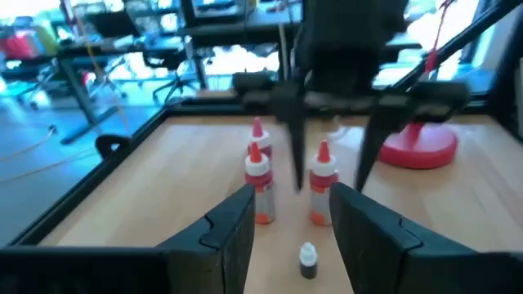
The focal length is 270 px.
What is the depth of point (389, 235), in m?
0.064
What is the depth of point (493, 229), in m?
0.313
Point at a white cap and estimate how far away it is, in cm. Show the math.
Pixel: (307, 251)
Edges: (308, 242), (308, 266)
Size in the image = 266 − 242 = 24 px
Physical size ≈ 2.6 cm
Depth = focal length × physical size / size in the image = 270 × 2.6 / 24 = 29.2 cm
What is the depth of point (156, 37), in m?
2.021
